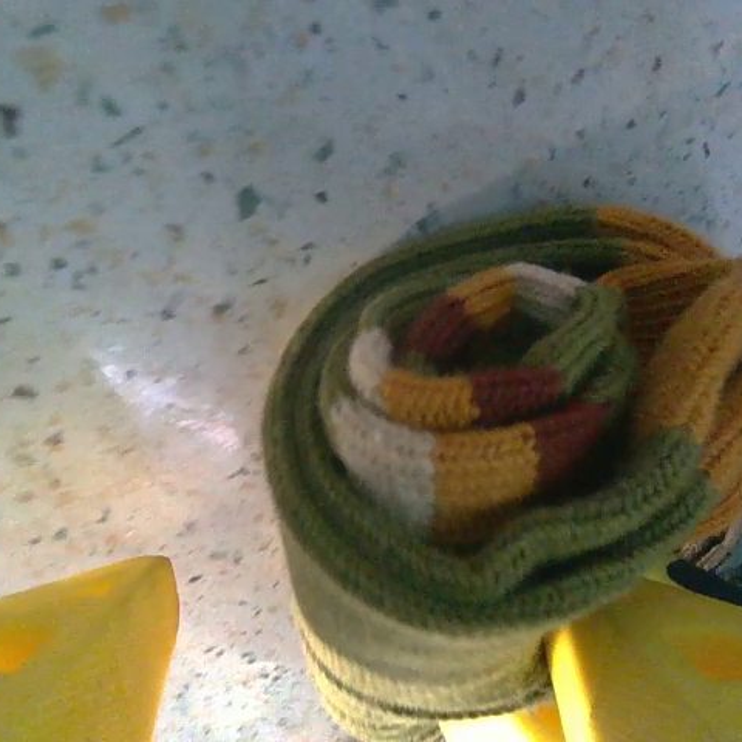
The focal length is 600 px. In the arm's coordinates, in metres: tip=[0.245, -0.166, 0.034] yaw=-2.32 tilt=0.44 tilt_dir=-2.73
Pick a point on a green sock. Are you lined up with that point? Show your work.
Green sock: at (504, 464)
Where the gripper would land: (357, 591)
Error right in the picture ~ 0.011 m
Error up in the picture ~ 0.037 m
Picture right, in the arm's axes = (cos(yaw), sin(yaw)) = (cos(-2.32), sin(-2.32)) = (-0.681, -0.732)
Picture up, in the arm's axes = (-sin(yaw), cos(yaw)) = (0.732, -0.681)
Move = error right * picture right + error up * picture up = 0.011 * (-0.681, -0.732) + 0.037 * (0.732, -0.681) = (0.020, -0.033) m
Target = tip + move = (0.245, -0.166) + (0.020, -0.033) = (0.265, -0.199) m
Length of the move = sqrt(0.020**2 + (-0.033)**2) = 0.039 m
Lined up (within 0.02 m)? 0.039 >= 0.02, so no
